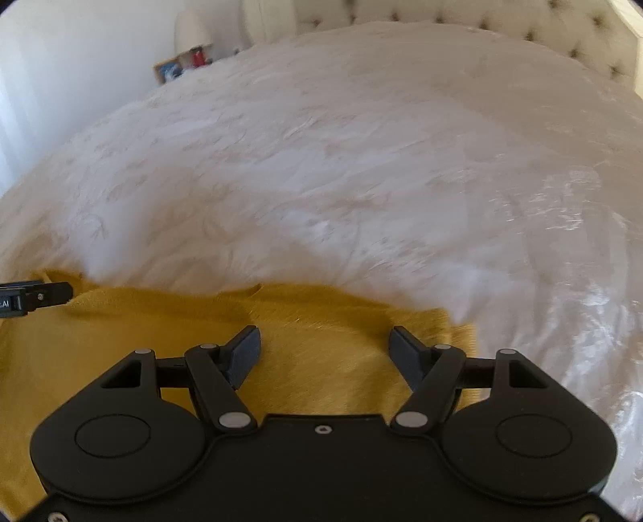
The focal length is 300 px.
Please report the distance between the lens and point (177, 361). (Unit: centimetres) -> Point (177, 361) sits about 8.6 cm away.
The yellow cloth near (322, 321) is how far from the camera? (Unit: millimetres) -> Depth: 154 mm.
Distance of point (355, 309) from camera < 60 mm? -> No.
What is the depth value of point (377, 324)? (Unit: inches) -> About 5.6 in.
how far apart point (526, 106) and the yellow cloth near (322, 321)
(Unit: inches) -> I'd say 19.1 in.
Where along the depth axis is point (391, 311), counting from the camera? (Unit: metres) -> Roughly 0.143 m.
